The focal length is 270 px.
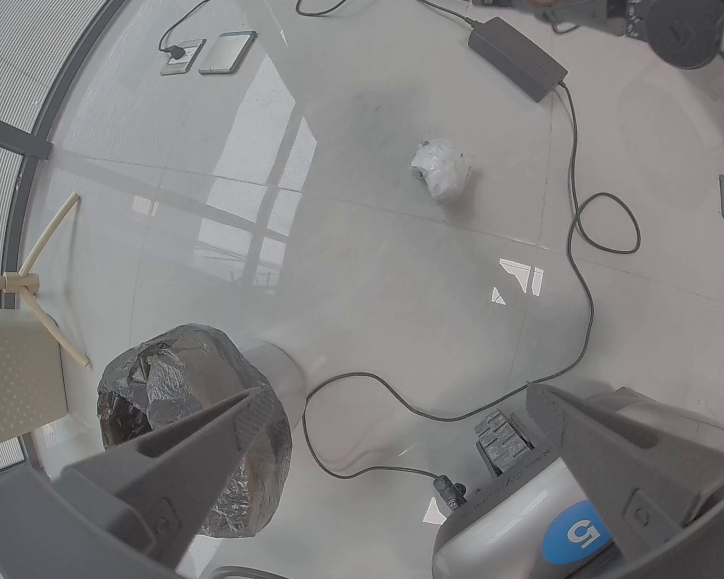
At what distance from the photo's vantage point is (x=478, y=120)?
418 mm

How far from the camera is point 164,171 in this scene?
1.698 ft

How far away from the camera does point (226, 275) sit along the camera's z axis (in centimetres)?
49.9

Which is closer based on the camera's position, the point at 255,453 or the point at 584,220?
the point at 255,453

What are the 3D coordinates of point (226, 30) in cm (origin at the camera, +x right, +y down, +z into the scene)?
(-39.1, -65.7, 49.0)

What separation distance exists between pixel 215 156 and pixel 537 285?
0.682 meters

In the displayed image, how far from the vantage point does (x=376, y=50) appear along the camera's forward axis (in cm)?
43.9

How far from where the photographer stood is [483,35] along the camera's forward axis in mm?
361

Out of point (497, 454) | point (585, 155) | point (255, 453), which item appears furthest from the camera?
point (585, 155)

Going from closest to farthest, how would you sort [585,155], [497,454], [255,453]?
[255,453]
[497,454]
[585,155]

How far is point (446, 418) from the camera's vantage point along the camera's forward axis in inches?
17.71

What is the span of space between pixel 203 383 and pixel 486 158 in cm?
53.2

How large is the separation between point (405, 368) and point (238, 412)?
0.404 metres

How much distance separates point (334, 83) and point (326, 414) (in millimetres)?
636

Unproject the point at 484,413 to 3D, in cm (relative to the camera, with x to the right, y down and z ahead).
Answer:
(21.4, 23.0, 44.1)

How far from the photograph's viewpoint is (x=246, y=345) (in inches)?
19.62

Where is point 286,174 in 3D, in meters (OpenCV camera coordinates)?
(-0.146, -0.209, 0.475)

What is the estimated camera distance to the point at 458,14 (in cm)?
38.4

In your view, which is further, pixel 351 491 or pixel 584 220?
pixel 351 491

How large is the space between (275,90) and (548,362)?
76.6 cm

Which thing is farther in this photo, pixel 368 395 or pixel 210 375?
pixel 368 395

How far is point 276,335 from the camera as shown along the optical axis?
48.8 cm

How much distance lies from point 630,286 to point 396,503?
25.32 inches
